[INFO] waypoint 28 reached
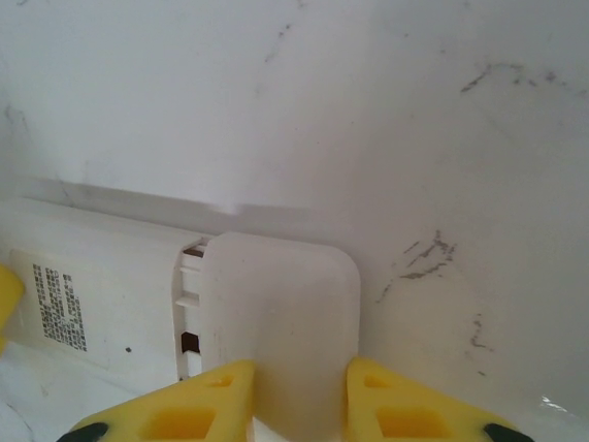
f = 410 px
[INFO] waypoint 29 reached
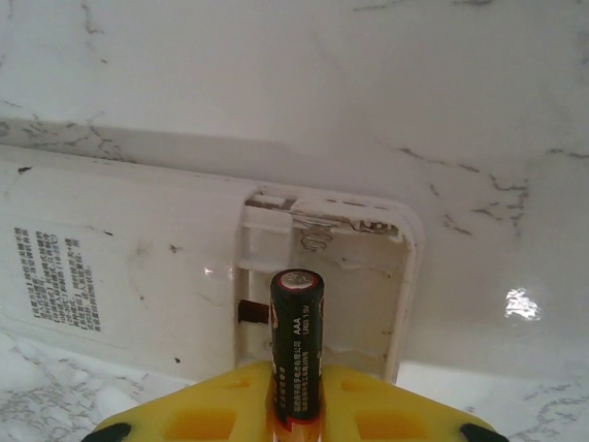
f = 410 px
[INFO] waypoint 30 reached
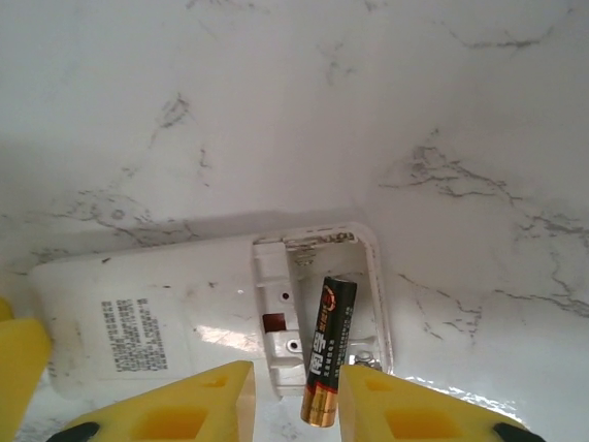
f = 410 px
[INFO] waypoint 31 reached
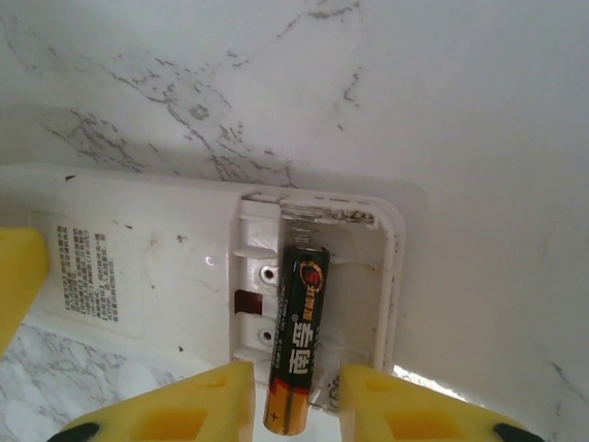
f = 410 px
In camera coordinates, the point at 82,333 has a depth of 11.8 centimetres.
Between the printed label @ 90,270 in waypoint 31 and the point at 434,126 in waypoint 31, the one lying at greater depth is the printed label @ 90,270 in waypoint 31.
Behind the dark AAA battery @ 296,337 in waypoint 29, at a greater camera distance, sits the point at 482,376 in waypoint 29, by 2.1 centimetres.
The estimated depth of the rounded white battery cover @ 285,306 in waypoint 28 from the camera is 8.9 centimetres.
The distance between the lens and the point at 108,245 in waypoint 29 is 9.0 centimetres.
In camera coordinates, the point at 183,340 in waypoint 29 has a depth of 9.4 centimetres.
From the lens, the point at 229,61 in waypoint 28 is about 9.8 centimetres away.
